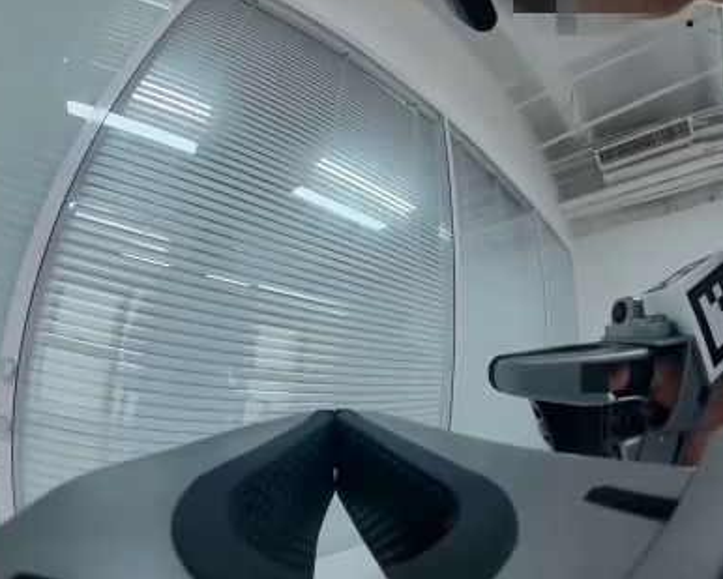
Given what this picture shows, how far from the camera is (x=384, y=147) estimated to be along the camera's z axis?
90.6 cm

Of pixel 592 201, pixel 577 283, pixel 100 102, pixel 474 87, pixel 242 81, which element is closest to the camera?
pixel 100 102

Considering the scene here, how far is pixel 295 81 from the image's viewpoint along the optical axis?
0.706 metres

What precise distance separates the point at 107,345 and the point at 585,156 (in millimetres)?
3672

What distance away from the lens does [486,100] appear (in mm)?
1657

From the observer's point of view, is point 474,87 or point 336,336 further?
point 474,87

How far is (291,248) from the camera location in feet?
2.088

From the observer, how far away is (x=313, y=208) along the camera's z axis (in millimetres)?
688

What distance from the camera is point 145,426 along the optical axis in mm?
399

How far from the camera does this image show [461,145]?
128.0cm

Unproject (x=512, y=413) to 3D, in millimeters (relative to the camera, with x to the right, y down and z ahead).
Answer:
(715, 583, 1214)

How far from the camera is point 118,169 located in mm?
405

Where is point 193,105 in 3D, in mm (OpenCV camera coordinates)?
(-378, -424, 510)

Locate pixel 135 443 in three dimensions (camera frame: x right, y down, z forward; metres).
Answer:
(-0.396, 0.282, 0.382)

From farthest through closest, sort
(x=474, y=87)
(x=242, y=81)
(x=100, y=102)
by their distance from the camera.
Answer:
(x=474, y=87), (x=242, y=81), (x=100, y=102)

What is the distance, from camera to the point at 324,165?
2.400ft

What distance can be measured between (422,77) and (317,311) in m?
1.211

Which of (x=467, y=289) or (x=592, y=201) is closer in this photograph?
(x=467, y=289)

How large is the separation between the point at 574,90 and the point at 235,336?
3.024m

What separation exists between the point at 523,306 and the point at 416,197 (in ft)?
3.004

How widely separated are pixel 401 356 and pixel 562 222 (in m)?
2.686

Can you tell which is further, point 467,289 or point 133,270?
point 467,289

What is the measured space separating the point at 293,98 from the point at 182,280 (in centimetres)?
59.3
